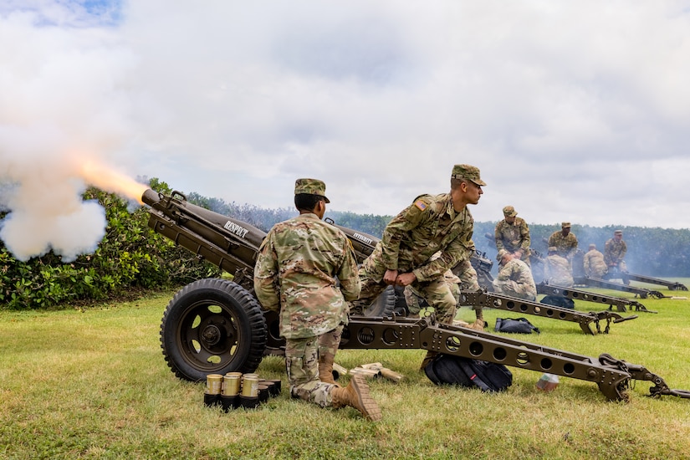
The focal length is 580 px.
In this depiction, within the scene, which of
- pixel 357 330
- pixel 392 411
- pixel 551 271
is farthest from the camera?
pixel 551 271

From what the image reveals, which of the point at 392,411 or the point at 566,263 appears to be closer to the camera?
the point at 392,411

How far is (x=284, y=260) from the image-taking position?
15.2ft

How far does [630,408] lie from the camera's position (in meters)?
4.46

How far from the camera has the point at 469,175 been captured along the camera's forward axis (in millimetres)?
5824

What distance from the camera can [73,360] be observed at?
5848 mm

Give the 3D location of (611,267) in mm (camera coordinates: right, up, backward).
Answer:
(9227, -1287, -20219)

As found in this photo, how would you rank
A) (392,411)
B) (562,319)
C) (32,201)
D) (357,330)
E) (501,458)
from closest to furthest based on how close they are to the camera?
1. (501,458)
2. (392,411)
3. (357,330)
4. (32,201)
5. (562,319)

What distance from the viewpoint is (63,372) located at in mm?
5340

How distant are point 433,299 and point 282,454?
3.03 m

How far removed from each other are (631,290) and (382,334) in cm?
1291

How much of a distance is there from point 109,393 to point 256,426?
4.99 feet

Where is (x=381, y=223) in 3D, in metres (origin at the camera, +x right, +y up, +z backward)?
(1.26, 0.22, -20.05)

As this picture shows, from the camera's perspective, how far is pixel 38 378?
5.10m

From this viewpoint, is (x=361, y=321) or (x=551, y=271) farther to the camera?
(x=551, y=271)

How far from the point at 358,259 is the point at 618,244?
14468mm

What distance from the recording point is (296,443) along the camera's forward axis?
3648mm

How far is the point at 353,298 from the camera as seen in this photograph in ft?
16.3

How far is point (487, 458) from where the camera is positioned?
3.50 meters

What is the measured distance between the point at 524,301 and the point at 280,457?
6404 millimetres

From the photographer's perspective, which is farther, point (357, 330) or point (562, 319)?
point (562, 319)

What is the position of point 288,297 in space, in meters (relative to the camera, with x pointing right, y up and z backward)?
(-0.44, -0.53, -4.60)

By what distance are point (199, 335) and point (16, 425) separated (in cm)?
167
